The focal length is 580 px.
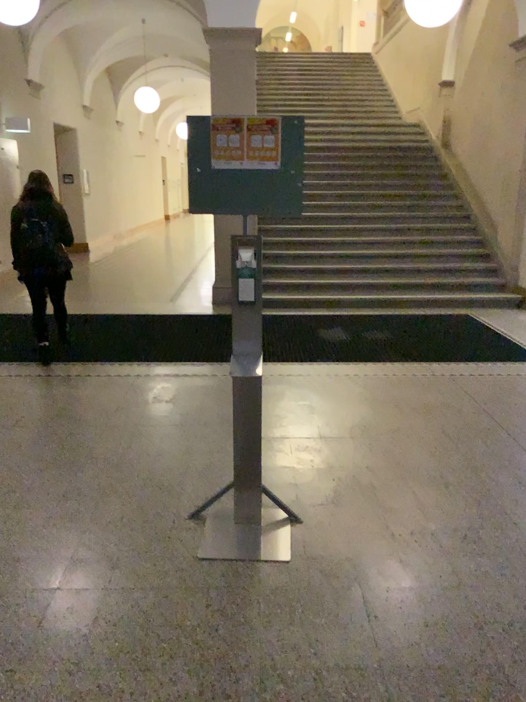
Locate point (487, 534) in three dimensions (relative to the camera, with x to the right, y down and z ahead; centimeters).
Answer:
(103, 87, 264)

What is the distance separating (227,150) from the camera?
8.16ft

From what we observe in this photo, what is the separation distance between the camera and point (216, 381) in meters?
4.70

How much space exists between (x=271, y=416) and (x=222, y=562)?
1633 mm

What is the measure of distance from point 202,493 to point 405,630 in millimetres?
1267

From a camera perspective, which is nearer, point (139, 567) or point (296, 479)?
point (139, 567)

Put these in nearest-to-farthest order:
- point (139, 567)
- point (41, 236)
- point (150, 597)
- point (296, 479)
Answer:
point (150, 597) → point (139, 567) → point (296, 479) → point (41, 236)

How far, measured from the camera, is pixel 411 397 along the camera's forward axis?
14.3 feet

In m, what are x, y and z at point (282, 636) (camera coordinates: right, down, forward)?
(0.07, 1.03, 2.05)

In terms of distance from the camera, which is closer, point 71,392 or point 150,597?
point 150,597

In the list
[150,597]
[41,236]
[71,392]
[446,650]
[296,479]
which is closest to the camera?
[446,650]

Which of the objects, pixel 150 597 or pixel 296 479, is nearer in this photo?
pixel 150 597

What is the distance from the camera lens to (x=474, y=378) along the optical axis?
15.8ft

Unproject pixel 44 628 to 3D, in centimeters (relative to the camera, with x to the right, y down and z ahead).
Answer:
(-78, 102, 208)

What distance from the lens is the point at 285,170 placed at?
97.3 inches

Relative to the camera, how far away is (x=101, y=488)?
3047 mm

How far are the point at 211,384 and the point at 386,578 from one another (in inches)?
100

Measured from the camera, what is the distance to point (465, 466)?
330 cm

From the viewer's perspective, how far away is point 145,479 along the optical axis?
10.3 feet

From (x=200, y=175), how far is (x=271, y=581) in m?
1.72

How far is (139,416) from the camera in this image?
3.98 metres

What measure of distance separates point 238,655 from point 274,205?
5.70ft

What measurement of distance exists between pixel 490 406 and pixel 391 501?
5.45ft
